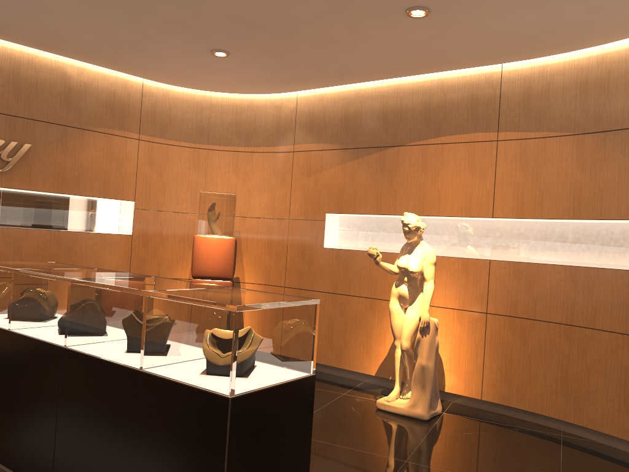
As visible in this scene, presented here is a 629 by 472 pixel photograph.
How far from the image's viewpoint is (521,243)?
5.07 m

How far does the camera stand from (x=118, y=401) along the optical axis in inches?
104

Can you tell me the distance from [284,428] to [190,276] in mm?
4632

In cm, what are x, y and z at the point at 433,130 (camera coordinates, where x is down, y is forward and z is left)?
(-109, 564, -123)

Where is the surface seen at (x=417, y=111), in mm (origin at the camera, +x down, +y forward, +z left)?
(-1314, 5757, -1087)

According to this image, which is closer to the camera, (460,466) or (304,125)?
(460,466)

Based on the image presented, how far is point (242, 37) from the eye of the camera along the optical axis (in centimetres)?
492

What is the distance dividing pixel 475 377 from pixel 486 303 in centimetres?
73

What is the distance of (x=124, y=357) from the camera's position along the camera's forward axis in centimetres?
264

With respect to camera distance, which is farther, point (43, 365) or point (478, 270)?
point (478, 270)

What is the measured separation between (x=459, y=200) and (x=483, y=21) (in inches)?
70.4

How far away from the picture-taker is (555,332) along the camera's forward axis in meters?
4.81

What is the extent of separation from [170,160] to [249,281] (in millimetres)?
1810

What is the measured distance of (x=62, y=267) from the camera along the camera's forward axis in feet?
12.0

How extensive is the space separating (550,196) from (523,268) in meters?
0.69

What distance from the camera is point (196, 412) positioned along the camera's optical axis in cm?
232

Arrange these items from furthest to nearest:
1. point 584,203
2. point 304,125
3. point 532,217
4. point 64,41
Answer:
point 304,125
point 64,41
point 532,217
point 584,203

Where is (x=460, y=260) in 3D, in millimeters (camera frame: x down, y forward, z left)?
(247, 5409, -1449)

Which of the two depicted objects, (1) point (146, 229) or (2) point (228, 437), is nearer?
(2) point (228, 437)

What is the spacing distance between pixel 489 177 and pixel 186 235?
3727 mm

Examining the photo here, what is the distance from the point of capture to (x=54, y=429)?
2.94 metres

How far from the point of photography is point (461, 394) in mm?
5341

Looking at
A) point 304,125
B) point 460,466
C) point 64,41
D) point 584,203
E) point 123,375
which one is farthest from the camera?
point 304,125
